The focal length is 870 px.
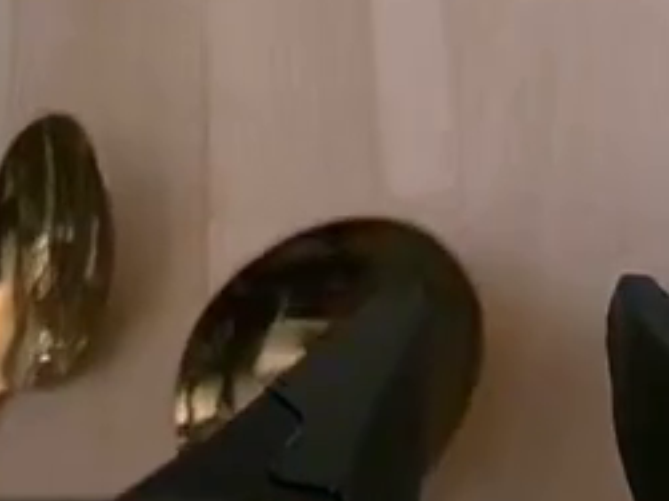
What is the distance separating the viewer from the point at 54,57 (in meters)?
0.183

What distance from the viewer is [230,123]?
0.534 feet

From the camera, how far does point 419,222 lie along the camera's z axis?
5.70 inches

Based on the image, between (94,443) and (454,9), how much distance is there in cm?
10.2

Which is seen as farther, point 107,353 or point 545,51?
point 107,353

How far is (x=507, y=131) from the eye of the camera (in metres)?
0.140

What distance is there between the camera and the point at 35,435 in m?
0.174

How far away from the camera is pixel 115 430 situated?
0.166 meters

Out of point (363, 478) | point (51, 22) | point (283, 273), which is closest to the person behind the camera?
point (363, 478)

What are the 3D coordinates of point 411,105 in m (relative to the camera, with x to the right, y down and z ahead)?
(0.013, -0.025, 0.148)

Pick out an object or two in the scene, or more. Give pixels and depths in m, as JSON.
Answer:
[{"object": "spoons", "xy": [41, 275], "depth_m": 0.153}]

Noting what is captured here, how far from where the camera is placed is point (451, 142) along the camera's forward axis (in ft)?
0.472

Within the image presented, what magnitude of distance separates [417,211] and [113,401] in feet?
0.221

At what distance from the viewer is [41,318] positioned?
155 mm

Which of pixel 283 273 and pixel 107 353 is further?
pixel 107 353

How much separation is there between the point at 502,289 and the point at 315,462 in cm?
7.9

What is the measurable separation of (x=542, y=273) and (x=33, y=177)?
86 millimetres

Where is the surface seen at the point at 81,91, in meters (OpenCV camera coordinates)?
(-0.050, -0.032, 0.178)
